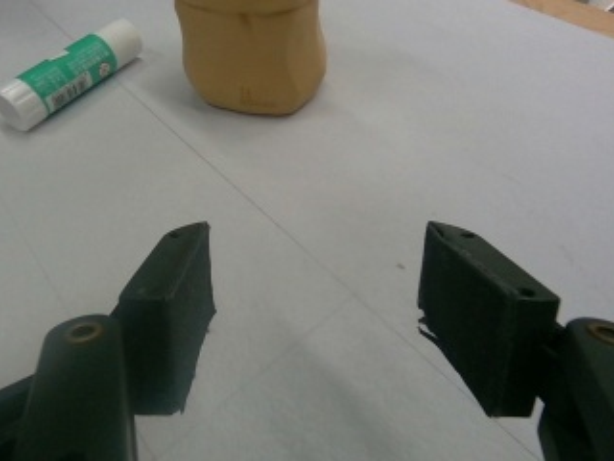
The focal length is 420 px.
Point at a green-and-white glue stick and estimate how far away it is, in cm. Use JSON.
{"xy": [47, 87], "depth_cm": 22.8}
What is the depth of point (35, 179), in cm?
21.2
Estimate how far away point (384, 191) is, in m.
0.205
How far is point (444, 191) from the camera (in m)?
0.205
